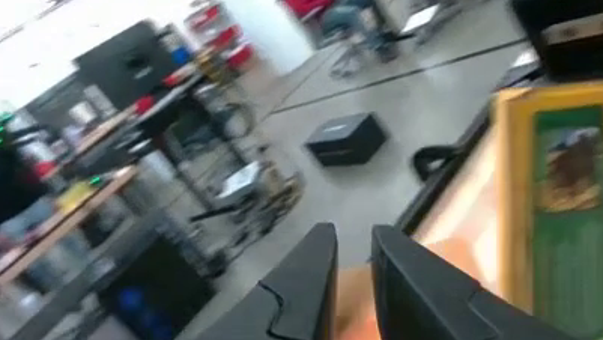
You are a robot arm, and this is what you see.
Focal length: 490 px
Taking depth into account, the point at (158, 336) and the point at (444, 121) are 1.98 metres apart.
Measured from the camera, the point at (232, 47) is 5.41 metres away.
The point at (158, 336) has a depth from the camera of 2.63 metres.
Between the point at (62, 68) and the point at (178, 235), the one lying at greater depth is the point at (62, 68).
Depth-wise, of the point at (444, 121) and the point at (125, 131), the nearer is the point at (444, 121).
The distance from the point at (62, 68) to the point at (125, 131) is 1.56 metres.
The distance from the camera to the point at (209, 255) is 3.00 metres.
